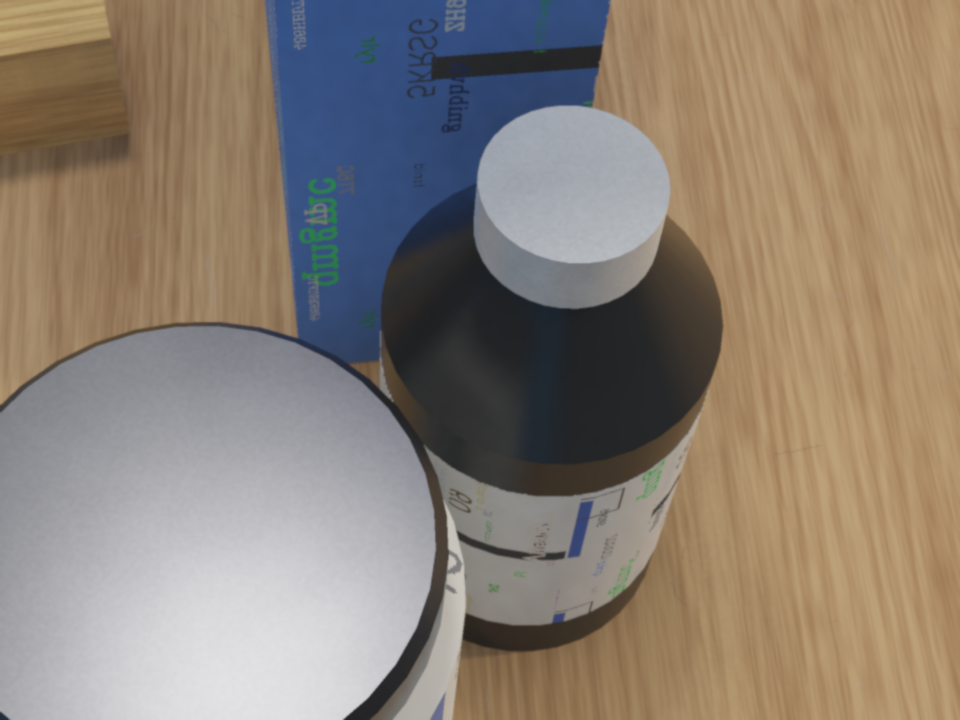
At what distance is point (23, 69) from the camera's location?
40.0cm

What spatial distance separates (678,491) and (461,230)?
4.63 inches

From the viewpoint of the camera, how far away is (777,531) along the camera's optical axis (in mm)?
384

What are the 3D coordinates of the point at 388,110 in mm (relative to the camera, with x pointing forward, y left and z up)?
(321, 17, 45)

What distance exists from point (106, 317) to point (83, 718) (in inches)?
7.02

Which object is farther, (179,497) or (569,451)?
(569,451)

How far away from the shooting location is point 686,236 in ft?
1.030

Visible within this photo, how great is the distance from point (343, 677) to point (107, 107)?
0.709 ft

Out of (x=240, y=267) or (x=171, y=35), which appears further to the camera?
(x=171, y=35)

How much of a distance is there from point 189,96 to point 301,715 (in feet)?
0.760

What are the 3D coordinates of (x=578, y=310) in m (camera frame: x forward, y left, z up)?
(0.280, -0.016, 0.008)

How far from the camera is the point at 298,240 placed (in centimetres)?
35.4

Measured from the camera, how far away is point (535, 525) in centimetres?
31.3

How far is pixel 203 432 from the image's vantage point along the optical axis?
25.9cm

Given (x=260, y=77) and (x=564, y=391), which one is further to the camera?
(x=260, y=77)

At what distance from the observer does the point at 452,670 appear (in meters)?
0.264

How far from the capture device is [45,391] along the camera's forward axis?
26.1 centimetres

